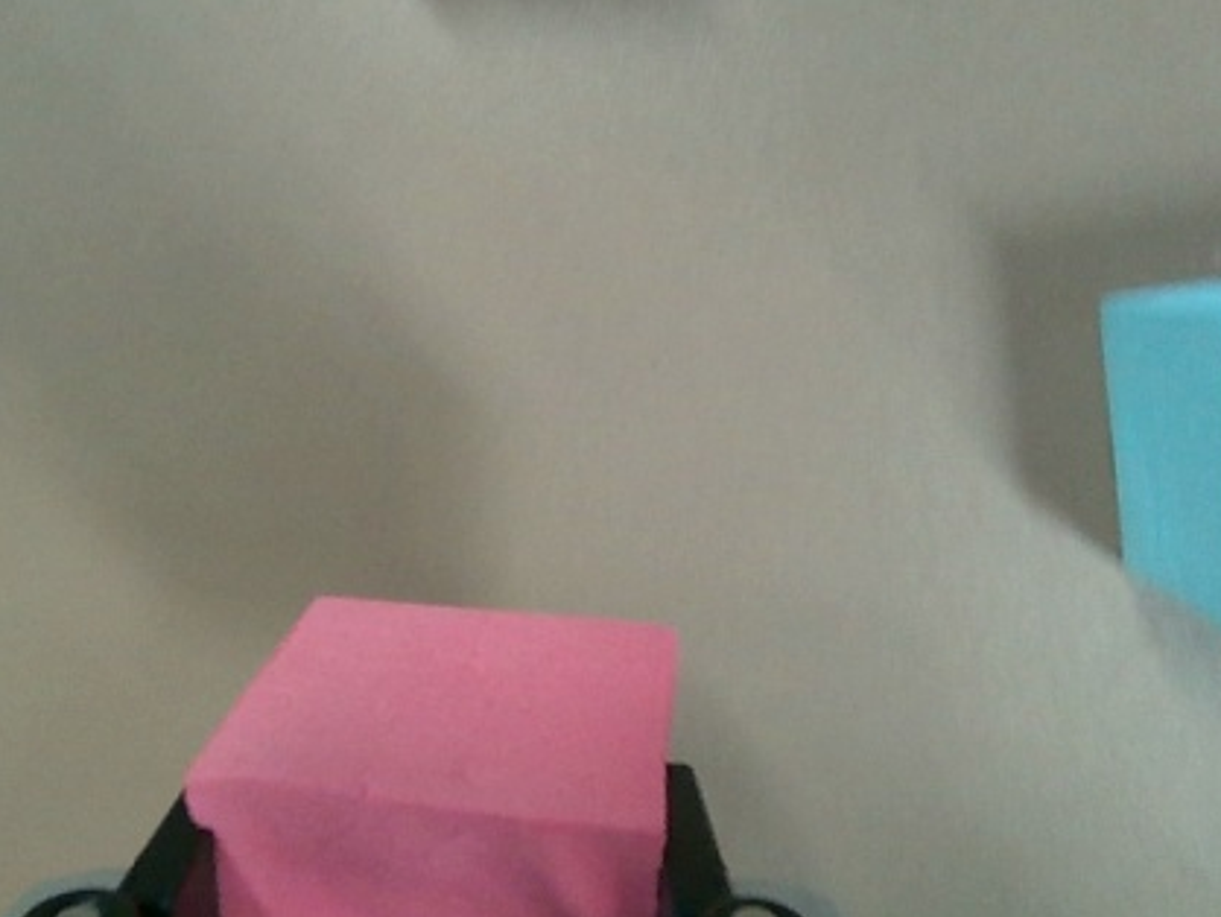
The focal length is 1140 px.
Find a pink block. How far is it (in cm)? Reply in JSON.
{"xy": [427, 792], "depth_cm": 13.2}
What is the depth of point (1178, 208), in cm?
24.3
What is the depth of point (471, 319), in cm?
26.3
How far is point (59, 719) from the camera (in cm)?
28.9
